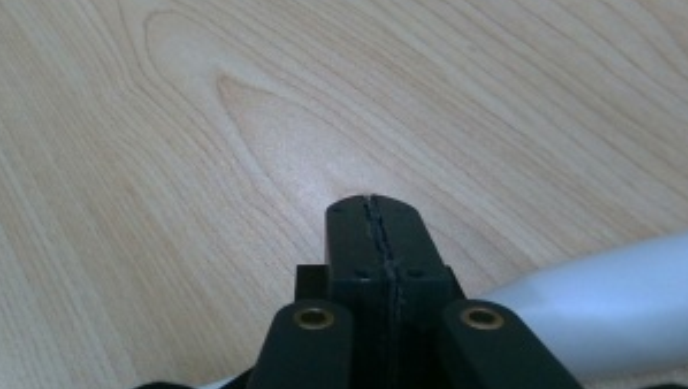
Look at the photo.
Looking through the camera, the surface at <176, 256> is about 13 cm away.
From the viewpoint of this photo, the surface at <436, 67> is 15 cm away.
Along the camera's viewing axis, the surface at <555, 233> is 12 cm out.
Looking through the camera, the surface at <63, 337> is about 12 cm away.
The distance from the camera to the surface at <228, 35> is 16 cm.
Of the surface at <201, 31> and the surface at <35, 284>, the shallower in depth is the surface at <35, 284>.
